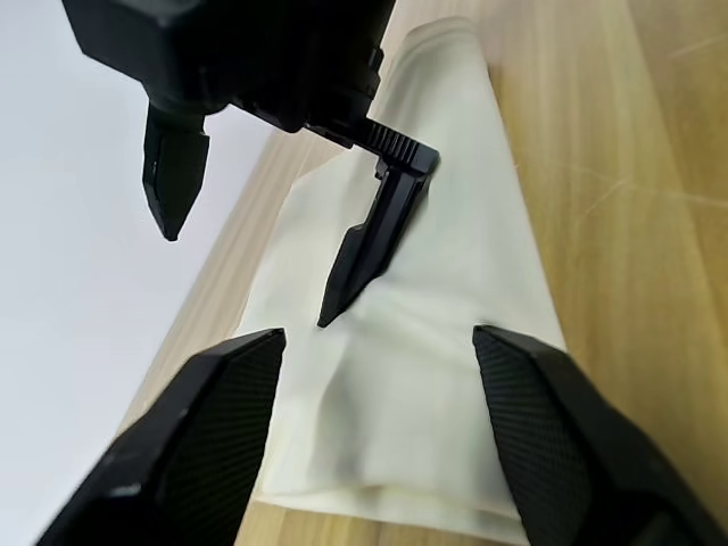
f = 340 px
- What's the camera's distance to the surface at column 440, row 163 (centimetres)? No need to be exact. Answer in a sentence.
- Measured from the camera, the surface at column 440, row 163 is 16 centimetres away.
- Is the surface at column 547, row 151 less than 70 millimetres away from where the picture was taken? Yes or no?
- no
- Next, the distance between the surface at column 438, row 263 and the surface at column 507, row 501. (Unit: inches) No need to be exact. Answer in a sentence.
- The distance separating the surface at column 438, row 263 and the surface at column 507, row 501 is roughly 3 inches.
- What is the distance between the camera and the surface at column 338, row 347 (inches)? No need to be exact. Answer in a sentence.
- The estimated depth of the surface at column 338, row 347 from the camera is 5 inches.
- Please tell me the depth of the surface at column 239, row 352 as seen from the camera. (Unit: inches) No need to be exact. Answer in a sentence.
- Relative to the camera, the surface at column 239, row 352 sits at a depth of 3 inches.
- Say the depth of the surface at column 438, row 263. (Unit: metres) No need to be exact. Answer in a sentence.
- In this image, the depth of the surface at column 438, row 263 is roughly 0.13 metres.
